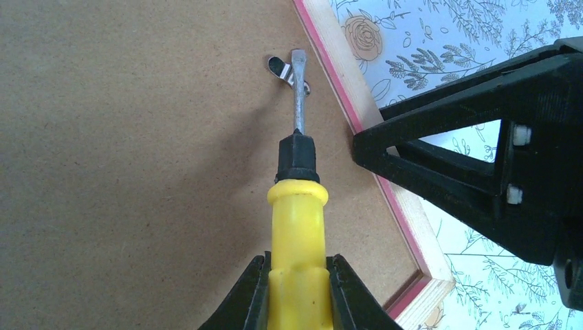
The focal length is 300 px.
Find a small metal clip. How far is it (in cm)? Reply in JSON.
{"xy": [280, 68], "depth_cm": 12.7}
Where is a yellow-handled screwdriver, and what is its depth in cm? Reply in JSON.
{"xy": [300, 300], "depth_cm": 7.1}
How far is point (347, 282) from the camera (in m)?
0.07
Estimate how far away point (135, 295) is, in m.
0.10
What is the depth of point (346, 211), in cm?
13.8
